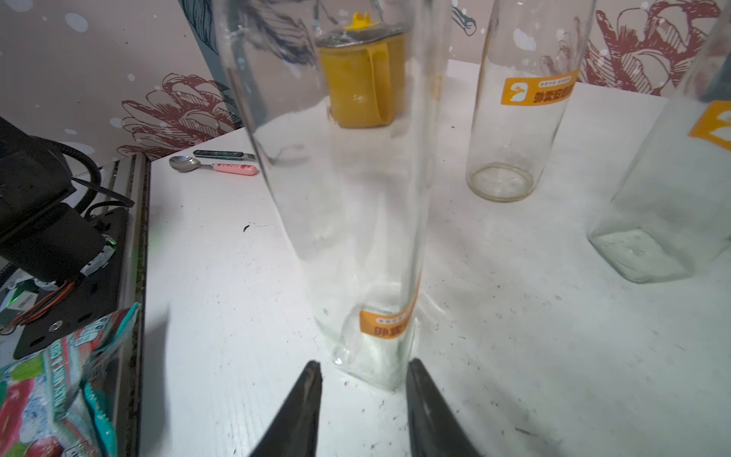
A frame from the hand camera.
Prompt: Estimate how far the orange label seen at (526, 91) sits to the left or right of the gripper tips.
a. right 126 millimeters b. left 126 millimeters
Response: a

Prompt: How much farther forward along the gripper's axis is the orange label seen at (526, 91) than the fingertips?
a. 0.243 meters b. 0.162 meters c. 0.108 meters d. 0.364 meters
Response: b

